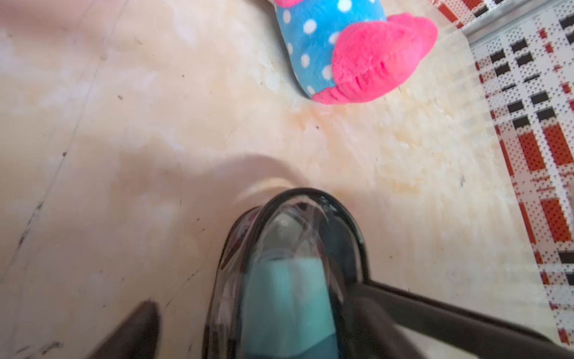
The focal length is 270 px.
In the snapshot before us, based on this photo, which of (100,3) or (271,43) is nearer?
(100,3)

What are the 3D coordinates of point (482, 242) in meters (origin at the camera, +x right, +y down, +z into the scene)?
(0.229, 0.069, 0.359)

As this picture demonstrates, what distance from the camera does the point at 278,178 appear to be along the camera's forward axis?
0.173 m

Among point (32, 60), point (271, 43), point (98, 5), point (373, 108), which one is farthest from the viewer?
point (373, 108)

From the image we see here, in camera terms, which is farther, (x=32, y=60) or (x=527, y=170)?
(x=527, y=170)

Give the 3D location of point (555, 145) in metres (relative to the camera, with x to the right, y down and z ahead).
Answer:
(0.461, -0.058, 0.531)

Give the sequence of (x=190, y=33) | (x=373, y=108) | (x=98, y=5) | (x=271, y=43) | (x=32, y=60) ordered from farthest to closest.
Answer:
1. (x=373, y=108)
2. (x=271, y=43)
3. (x=190, y=33)
4. (x=98, y=5)
5. (x=32, y=60)

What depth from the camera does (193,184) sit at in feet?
0.443

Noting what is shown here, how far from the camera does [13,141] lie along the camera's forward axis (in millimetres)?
91

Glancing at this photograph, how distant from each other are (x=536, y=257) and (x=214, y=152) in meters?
0.622

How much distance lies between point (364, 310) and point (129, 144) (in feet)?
0.376

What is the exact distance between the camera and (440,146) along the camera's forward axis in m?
0.354

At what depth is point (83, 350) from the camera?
3.70 inches

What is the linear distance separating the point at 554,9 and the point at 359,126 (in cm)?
57.8

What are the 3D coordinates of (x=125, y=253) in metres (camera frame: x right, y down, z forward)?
(-0.069, 0.029, 0.109)

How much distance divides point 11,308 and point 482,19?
0.792 metres

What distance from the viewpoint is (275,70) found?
0.194m

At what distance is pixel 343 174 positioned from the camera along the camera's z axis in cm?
21.7

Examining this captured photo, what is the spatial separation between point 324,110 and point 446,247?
7.38 inches

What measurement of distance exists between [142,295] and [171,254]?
0.019 m

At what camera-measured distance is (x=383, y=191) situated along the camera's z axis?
0.247 metres

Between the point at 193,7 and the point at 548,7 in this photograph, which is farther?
the point at 548,7

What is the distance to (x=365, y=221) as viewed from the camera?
0.723ft
